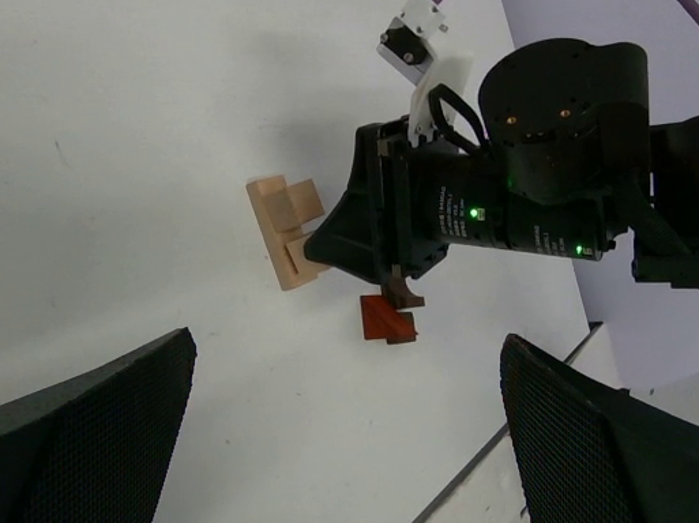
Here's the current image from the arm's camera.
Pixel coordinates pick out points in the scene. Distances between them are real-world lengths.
Going straight from point (502, 168) to point (642, 328) covers 761 millimetres.
In this image, the depth of point (517, 283) is roughly 721 millimetres.
In this image, the depth of point (485, 199) is roughly 300 millimetres.
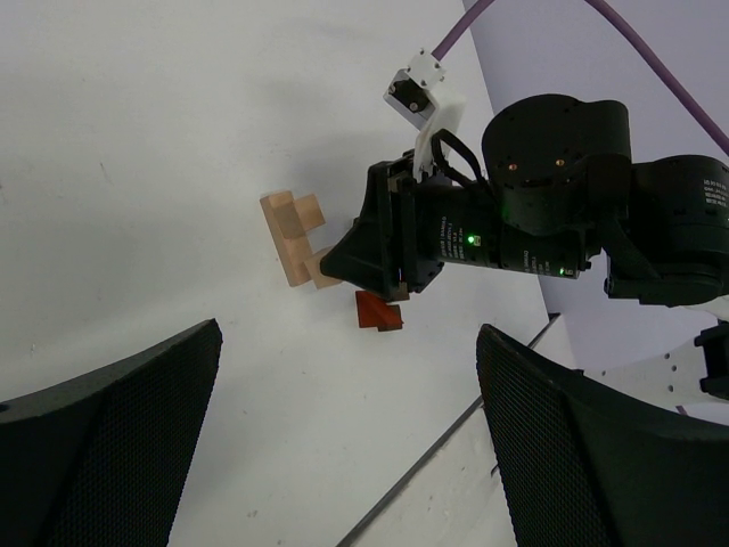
Going straight from point (612, 217) to point (617, 46) covers 672 millimetres.
In this image, the depth of point (256, 109) is roughly 438 millimetres.
In this image, the depth of point (448, 393) is roughly 602 millimetres.
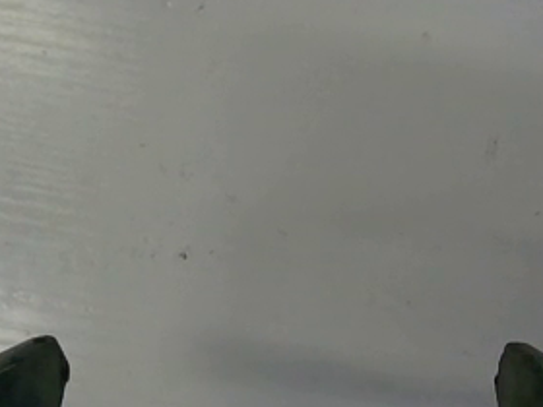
Going straight from point (456, 181) to point (313, 111) covers 47 millimetres.
In this image, the depth of point (456, 181) is roughly 223 millimetres.
In this image, the depth of point (522, 219) is roughly 224 millimetres.
